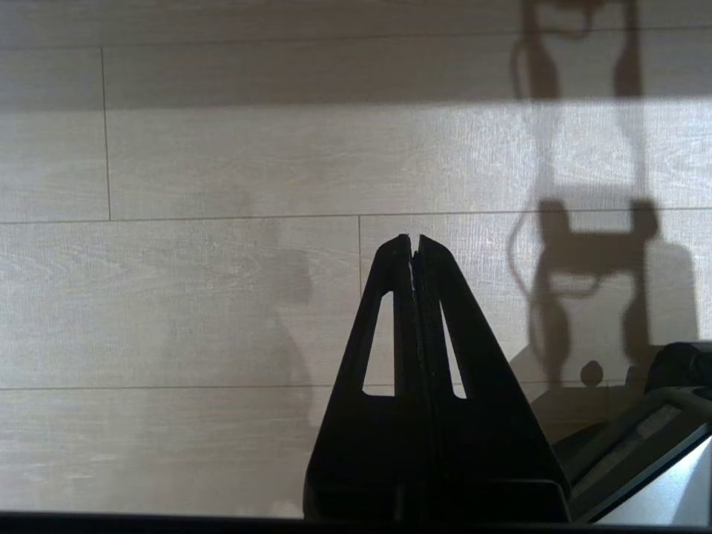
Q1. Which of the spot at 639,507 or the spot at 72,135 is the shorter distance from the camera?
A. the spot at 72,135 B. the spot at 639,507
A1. B

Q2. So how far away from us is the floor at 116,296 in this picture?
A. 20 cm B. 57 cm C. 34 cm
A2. B

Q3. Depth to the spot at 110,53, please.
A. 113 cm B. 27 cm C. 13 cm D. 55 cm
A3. D

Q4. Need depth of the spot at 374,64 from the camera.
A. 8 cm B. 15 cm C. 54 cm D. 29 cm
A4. C

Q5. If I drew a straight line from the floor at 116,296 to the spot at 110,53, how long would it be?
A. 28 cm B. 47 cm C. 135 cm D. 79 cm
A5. A

